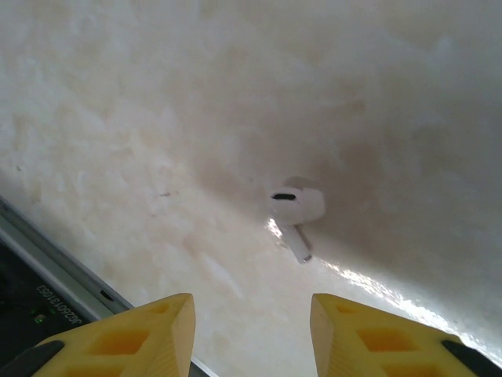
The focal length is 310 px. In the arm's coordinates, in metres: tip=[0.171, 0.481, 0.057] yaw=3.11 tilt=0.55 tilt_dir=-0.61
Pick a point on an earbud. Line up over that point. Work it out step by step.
Earbud: pixel (296, 207)
Where the gripper would land: (300, 258)
Offset right in the picture: about -0.002 m
Offset up in the picture: about 0.022 m
Picture right, in the arm's axes = (cos(yaw), sin(yaw)) = (cos(3.11), sin(3.11)) = (-1.000, 0.032)
Picture up, in the arm's axes = (-sin(yaw), cos(yaw)) = (-0.032, -1.000)
Move = offset right * picture right + offset up * picture up = -0.002 * (-1.000, 0.032) + 0.022 * (-0.032, -1.000) = (0.001, -0.022) m
Target = tip + move = (0.171, 0.481) + (0.001, -0.022) = (0.172, 0.459) m
Length of the move = sqrt(0.001^2 + (-0.022)^2) = 0.022 m
Lined up to begin with (within 0.02 m)? 0.022 >= 0.02, so no
